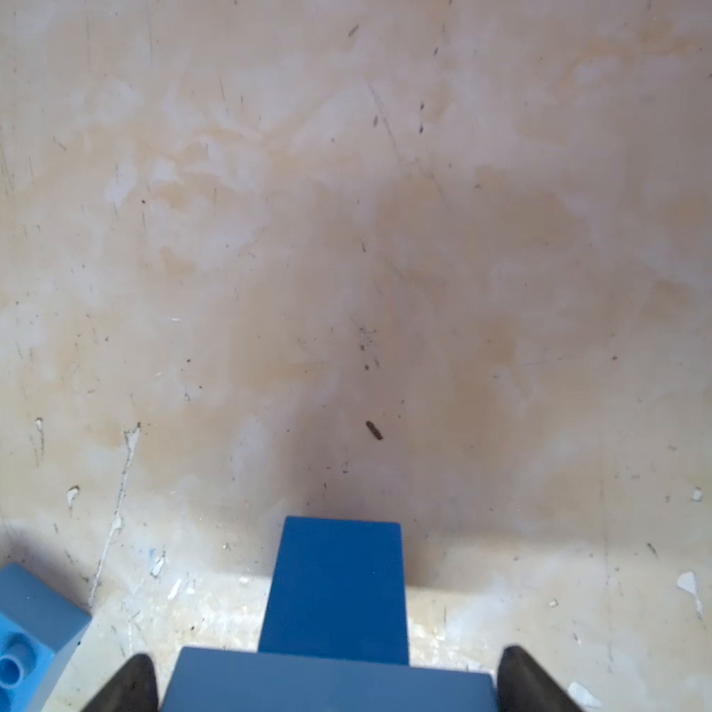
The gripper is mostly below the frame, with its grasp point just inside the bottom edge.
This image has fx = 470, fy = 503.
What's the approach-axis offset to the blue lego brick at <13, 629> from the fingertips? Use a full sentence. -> The fingertips would draw even with the blue lego brick at <13, 629> after a forward move of 3.1 centimetres.
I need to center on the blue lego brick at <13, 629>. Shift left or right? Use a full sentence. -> Relative to the gripper, the blue lego brick at <13, 629> is on the left.
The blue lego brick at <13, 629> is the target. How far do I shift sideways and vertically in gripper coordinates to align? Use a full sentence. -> The sideways and vertical offset from the gripper's axis to the blue lego brick at <13, 629> is 8.9 centimetres left and 2.5 centimetres down.
